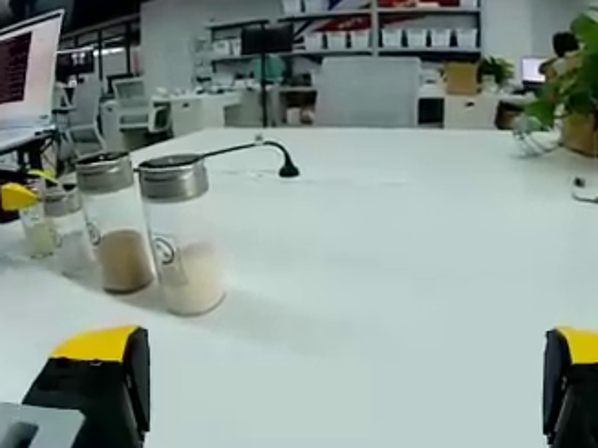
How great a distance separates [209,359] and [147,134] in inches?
154.23

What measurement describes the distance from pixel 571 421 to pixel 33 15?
7.544ft

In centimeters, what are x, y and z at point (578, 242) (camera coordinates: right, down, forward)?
(30.8, 3.4, 34.8)

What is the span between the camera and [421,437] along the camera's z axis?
0.589ft

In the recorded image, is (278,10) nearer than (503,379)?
No

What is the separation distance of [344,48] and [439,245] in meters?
5.206

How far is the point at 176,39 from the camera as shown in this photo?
16.959 feet

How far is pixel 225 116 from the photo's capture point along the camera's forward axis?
13.052 feet

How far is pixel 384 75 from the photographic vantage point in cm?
149.0

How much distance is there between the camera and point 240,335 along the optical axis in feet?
0.926

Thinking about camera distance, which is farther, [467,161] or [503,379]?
[467,161]

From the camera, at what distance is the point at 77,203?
34.7 cm

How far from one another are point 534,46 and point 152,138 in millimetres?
4967

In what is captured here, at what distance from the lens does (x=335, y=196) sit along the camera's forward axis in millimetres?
571

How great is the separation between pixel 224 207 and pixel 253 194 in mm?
68

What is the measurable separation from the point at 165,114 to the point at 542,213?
3799 mm

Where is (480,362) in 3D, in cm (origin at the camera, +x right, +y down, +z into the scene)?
(11.6, 9.8, 22.6)

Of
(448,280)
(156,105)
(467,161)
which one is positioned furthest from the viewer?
(156,105)

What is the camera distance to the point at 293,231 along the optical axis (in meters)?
0.461

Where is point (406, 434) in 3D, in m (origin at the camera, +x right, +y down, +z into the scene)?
(0.054, 0.119, 0.184)

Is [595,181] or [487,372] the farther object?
[595,181]

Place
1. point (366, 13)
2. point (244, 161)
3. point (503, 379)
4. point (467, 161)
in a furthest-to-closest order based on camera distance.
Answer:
point (366, 13) → point (244, 161) → point (467, 161) → point (503, 379)

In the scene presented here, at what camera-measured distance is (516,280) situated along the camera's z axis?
30.8 cm
